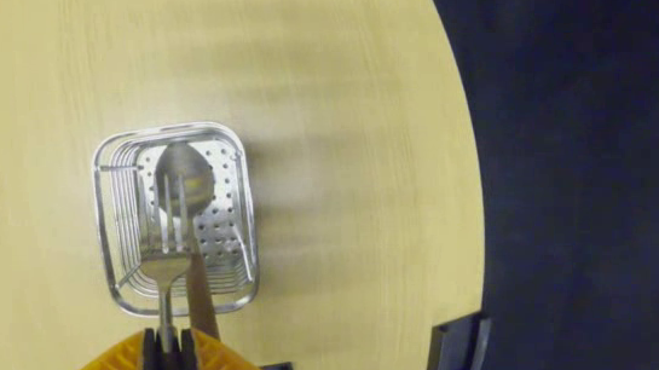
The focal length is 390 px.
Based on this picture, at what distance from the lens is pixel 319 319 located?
1.012 ft

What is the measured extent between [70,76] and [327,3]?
22.4cm

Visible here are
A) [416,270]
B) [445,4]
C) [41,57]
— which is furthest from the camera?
[445,4]

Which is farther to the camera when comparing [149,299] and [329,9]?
[329,9]

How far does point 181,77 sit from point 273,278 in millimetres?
191

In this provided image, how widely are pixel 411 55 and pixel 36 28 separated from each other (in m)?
0.32

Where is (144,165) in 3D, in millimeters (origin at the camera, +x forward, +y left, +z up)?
(258, 132, 16)

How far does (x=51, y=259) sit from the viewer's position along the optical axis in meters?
0.24

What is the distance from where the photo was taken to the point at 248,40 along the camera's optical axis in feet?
0.92

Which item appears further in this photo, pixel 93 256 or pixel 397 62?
pixel 397 62

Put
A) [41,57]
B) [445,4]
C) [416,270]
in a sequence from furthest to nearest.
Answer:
1. [445,4]
2. [416,270]
3. [41,57]

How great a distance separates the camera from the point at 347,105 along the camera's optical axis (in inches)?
11.98

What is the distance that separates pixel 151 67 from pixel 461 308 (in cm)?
37.1

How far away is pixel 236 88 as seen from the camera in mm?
279

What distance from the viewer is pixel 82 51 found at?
0.24 metres

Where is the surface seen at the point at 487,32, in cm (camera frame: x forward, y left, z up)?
(44.2, -22.9, 21.2)

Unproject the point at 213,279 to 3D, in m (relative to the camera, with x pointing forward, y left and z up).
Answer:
(0.275, 0.083, -0.082)

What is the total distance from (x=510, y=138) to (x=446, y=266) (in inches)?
7.90

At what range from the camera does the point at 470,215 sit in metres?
0.34

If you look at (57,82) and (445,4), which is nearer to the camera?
(57,82)

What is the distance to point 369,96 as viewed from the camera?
30.9 cm

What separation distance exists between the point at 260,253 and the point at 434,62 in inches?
9.35

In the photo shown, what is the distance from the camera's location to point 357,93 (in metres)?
0.31
